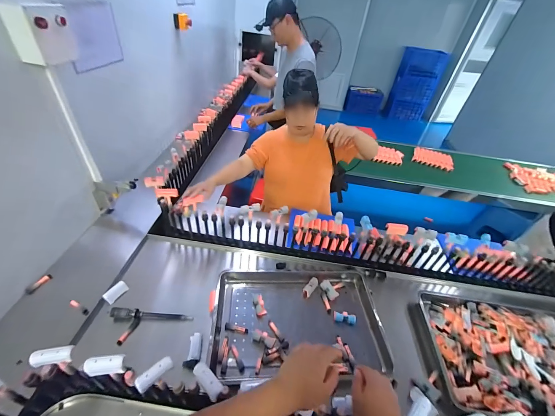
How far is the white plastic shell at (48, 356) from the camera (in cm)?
55.0
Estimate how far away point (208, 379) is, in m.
0.543
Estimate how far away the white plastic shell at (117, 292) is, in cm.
93.5
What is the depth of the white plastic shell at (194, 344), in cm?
81.7
